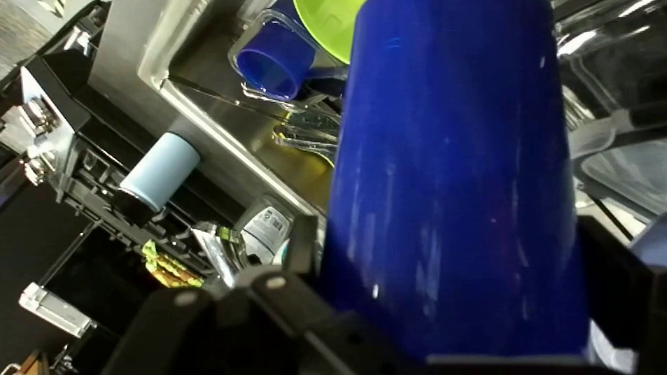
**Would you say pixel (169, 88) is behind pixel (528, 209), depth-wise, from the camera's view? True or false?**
True.

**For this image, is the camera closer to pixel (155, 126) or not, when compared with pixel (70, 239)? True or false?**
True.

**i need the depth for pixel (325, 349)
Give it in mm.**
Roughly 90 mm.

